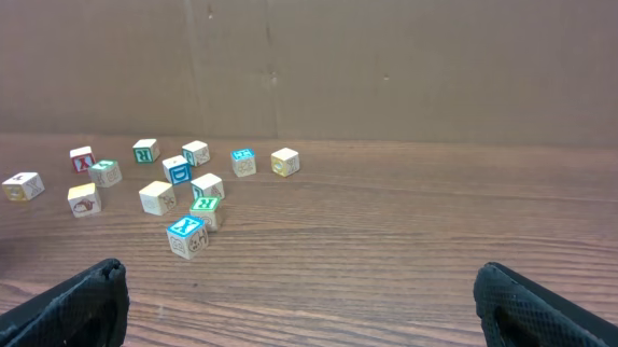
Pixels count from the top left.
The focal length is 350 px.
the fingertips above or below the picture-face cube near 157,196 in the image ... Below.
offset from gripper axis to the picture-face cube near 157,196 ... Left by 19 centimeters, down by 16 centimeters.
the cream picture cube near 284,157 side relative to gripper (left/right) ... Left.
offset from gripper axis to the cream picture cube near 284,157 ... Left by 4 centimeters, down by 15 centimeters.
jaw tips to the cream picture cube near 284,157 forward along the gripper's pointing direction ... 39 centimeters.
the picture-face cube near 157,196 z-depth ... 43 centimeters.
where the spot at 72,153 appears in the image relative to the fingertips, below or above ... Above.
